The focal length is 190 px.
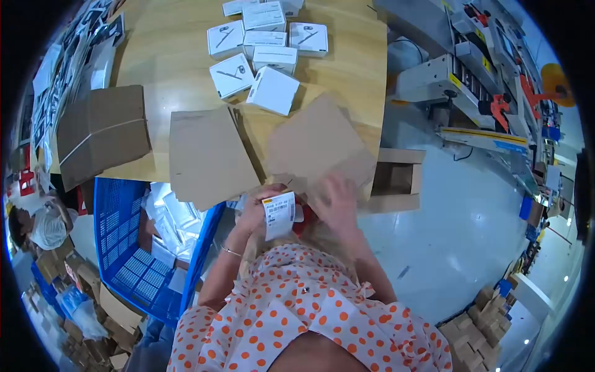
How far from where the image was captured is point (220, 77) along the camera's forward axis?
380mm

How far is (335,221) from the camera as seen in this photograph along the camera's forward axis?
403 millimetres

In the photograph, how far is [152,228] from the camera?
1128 mm

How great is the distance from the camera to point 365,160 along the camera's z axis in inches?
19.35

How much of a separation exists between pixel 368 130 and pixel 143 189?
4.664ft

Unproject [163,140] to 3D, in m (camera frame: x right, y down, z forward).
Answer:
(-0.393, -0.164, 0.442)

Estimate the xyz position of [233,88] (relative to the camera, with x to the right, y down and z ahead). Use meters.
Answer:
(-0.157, -0.264, 0.396)

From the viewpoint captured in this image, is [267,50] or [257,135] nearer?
[267,50]

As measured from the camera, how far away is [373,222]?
1.201 meters

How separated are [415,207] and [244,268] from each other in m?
1.266

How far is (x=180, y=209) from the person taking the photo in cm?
103.4

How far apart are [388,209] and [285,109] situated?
1.020 meters

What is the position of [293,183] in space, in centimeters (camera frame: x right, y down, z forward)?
(-1.0, -3.4, 49.2)

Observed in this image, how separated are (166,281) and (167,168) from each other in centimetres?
117.5

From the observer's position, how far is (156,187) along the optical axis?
1012mm

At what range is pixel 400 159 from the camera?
1.084m

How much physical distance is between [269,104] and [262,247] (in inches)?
15.13

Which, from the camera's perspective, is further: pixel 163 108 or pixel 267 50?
pixel 163 108

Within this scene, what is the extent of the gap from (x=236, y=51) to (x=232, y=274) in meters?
0.605

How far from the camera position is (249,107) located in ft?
1.475
